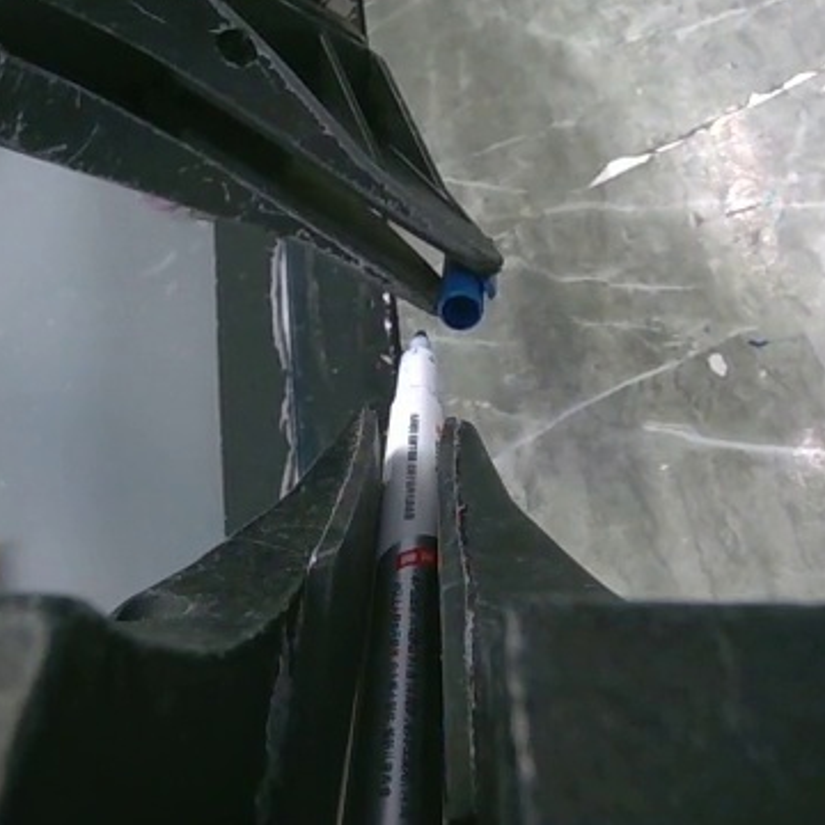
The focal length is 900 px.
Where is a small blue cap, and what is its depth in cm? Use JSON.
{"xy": [464, 296], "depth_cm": 21.5}
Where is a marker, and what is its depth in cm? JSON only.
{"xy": [393, 796], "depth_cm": 9.0}
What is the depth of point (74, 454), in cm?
54.4
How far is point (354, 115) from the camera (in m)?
0.23
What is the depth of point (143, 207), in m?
0.56
